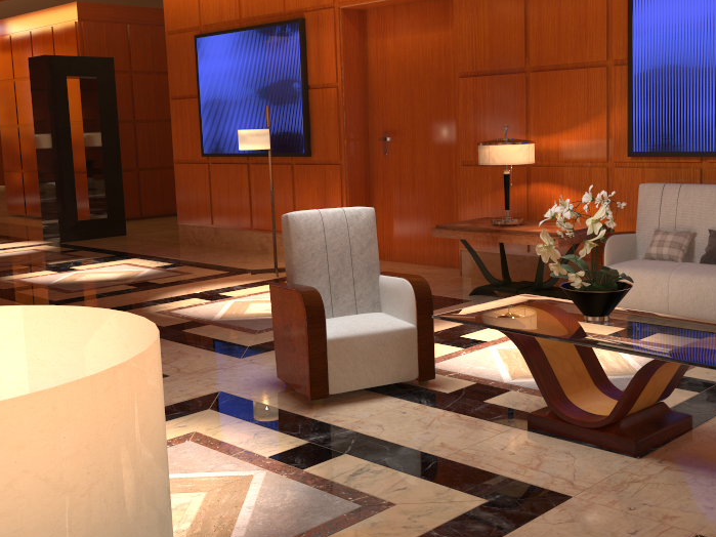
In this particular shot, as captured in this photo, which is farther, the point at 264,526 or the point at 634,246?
the point at 634,246

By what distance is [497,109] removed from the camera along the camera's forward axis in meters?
7.91

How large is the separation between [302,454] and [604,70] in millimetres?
4459

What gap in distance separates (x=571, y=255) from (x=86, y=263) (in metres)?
7.32

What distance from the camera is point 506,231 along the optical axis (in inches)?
274

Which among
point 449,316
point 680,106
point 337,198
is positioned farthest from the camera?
point 337,198

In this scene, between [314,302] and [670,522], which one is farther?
[314,302]

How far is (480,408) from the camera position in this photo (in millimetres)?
4550

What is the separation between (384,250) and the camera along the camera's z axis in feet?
31.9

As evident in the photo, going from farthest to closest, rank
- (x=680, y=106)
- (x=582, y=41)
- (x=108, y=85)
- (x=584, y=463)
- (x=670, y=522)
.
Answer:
(x=108, y=85)
(x=582, y=41)
(x=680, y=106)
(x=584, y=463)
(x=670, y=522)

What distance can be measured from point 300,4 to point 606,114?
392 centimetres

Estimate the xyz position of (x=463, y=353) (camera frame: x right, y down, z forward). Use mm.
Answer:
(662, 529, 5667)

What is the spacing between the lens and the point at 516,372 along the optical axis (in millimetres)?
5168

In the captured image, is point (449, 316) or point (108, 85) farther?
point (108, 85)

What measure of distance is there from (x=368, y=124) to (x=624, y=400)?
20.6 feet

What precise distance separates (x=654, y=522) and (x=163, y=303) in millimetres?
5360

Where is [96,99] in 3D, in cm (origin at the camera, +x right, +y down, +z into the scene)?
(-360, -233, 1278)

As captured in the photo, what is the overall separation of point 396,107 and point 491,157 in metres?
2.50

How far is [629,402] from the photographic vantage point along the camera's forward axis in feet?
12.6

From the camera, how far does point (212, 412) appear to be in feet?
15.4

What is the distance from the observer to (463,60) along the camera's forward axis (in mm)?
8115

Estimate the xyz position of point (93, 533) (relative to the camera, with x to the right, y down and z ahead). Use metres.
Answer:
(-0.16, 0.16, 0.56)

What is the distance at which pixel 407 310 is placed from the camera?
494 cm
